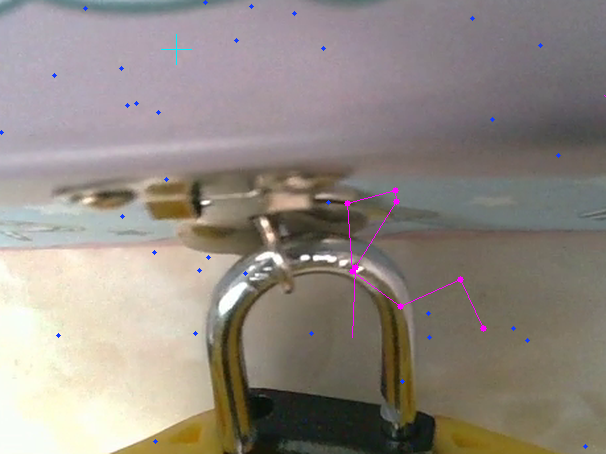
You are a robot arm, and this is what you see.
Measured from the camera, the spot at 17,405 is 110 millimeters away.
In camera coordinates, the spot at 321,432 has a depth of 74 millimeters.
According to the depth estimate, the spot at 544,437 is 91 millimeters from the camera.
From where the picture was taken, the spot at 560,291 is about 94 millimeters away.
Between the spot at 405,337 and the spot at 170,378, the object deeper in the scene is the spot at 170,378.
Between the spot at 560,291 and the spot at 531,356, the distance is 13 millimeters.
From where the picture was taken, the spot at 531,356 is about 93 millimeters away.
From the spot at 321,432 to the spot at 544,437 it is 45 millimeters.
